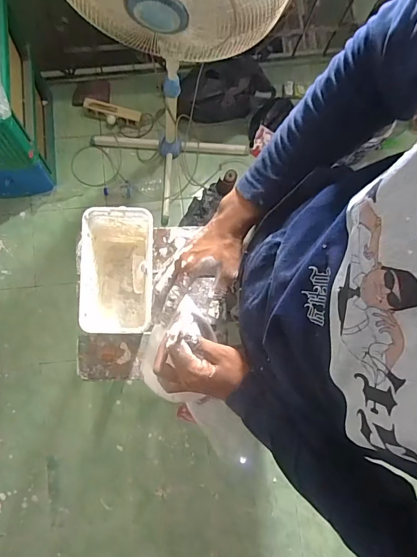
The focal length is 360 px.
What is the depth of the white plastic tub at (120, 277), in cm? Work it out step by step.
Endpoints: (116, 207), (113, 334)
True size ≈ 22.2 cm
Size in the image = √((116 - 113)² + (334 - 207)²) = 127 px
Distance from the camera = focal length · true size / size in the image = 360 · 22.2 / 127 = 62.9 cm
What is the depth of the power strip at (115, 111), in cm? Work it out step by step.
Endpoints: (82, 106), (140, 121)
True size ≈ 24.0 cm
Size in the image = √((140 - 82)² + (121 - 106)²) = 60 px
Distance from the camera = focal length · true size / size in the image = 360 · 24.0 / 60 = 144.0 cm
